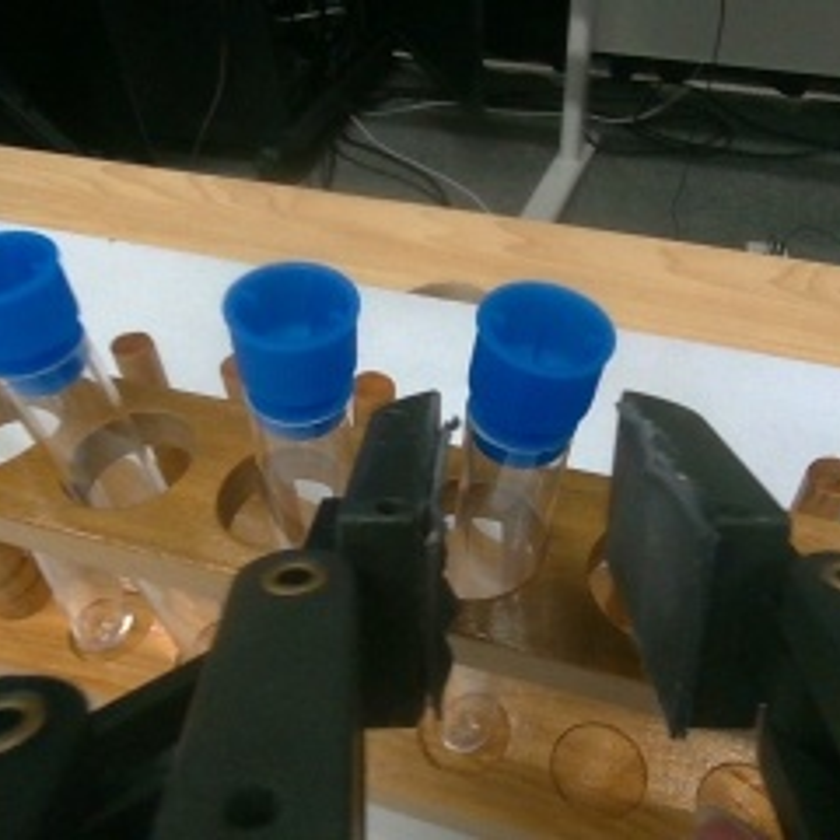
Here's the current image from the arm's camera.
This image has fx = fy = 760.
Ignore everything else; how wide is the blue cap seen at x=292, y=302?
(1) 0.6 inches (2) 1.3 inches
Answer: 1
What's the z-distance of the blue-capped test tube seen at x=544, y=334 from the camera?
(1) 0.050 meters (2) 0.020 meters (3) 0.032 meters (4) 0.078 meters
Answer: 4
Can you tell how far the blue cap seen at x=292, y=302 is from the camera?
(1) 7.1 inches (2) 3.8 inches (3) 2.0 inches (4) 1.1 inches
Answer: 2
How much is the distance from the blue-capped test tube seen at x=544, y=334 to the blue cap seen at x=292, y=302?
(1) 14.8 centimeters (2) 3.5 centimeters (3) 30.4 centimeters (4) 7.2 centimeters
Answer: 2
